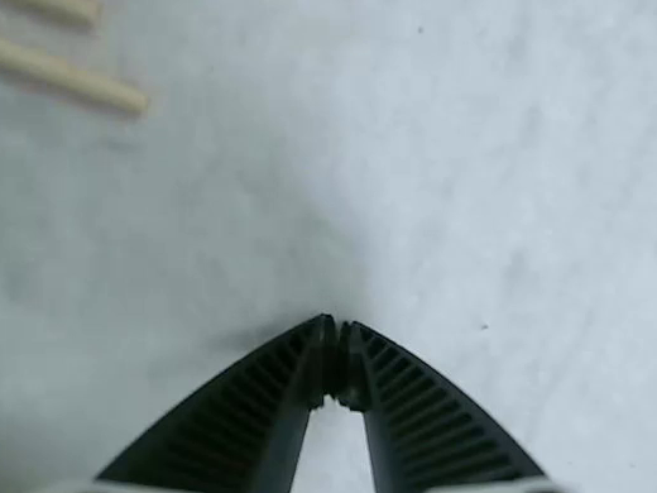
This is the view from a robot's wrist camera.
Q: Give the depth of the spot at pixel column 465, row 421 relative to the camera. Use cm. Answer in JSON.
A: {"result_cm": 9.7}
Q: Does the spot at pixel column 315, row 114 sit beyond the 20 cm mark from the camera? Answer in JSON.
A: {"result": false}
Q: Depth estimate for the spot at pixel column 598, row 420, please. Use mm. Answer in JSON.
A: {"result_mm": 154}
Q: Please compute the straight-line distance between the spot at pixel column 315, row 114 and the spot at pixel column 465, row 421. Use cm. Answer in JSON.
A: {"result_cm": 6.9}
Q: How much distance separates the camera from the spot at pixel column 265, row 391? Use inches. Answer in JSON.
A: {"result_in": 4.2}
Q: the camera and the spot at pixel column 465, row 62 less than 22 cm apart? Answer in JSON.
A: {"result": true}
